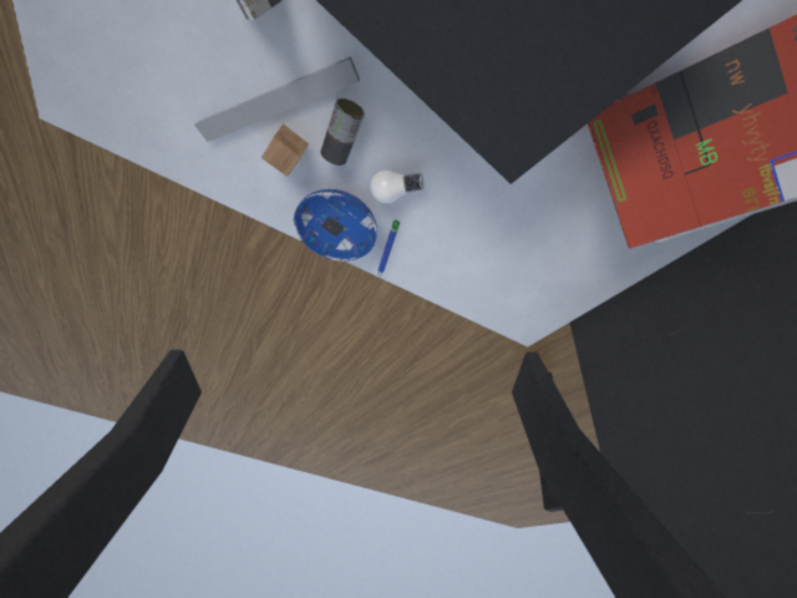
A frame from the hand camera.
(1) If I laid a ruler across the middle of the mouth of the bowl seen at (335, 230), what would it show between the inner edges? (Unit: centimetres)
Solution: 9cm
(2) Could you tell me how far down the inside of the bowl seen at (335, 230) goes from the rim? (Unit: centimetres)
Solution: 2cm
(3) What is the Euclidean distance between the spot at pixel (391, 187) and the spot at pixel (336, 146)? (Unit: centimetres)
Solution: 6cm
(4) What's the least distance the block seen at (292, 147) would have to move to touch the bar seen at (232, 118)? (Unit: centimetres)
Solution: 1cm
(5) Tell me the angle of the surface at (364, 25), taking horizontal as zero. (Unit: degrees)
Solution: 0°
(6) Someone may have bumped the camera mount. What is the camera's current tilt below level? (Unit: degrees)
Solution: 40°
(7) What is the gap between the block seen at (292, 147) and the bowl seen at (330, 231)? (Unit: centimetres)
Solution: 3cm
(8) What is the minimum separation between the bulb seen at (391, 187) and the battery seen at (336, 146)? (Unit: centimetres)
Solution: 3cm
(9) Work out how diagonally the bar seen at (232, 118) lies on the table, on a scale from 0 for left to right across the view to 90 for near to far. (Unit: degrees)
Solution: 21°
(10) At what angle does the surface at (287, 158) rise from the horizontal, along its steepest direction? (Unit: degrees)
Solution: 1°
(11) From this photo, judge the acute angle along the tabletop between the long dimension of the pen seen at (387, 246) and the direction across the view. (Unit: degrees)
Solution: 75°
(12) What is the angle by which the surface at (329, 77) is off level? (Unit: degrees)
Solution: 0°
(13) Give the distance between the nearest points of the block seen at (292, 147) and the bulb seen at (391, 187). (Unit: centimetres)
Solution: 7cm
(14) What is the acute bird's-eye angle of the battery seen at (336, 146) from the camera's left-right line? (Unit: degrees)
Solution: 65°
